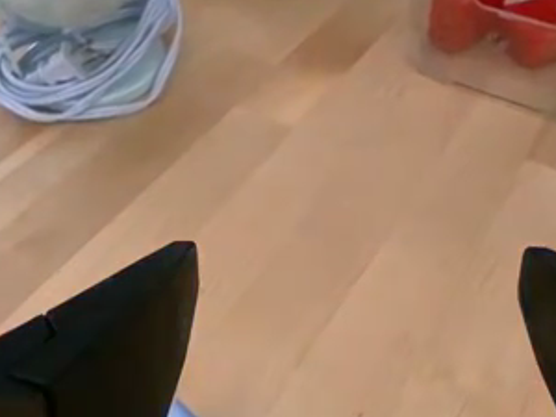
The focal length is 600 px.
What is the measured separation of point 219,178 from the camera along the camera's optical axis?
1.228 feet

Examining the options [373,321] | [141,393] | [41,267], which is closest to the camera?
[141,393]

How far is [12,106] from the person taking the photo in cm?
39.7

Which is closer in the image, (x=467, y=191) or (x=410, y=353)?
(x=410, y=353)

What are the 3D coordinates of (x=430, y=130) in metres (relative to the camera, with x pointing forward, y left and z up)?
(0.398, -0.103, 0.053)

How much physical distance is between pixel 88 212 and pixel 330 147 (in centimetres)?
15.6

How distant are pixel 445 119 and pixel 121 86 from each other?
0.224 meters

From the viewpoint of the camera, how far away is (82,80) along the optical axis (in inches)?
15.66

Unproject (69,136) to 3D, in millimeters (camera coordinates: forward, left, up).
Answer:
(401, 138, 49)

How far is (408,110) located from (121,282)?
351mm

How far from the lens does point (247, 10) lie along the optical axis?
0.494m

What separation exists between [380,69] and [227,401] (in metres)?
0.266

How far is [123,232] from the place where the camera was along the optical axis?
350 millimetres

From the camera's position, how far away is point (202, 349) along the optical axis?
11.96 inches

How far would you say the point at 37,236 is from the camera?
1.147ft

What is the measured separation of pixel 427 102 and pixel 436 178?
73 millimetres

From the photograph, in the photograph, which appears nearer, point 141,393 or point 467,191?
point 141,393

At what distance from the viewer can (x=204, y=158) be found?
38.6 centimetres

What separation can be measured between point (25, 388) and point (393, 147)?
34.9 centimetres

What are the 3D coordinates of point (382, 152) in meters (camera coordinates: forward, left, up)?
(0.385, -0.068, 0.036)

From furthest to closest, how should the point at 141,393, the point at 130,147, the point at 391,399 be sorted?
1. the point at 130,147
2. the point at 391,399
3. the point at 141,393

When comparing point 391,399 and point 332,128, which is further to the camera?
point 332,128

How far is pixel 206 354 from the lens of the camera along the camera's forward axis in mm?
302
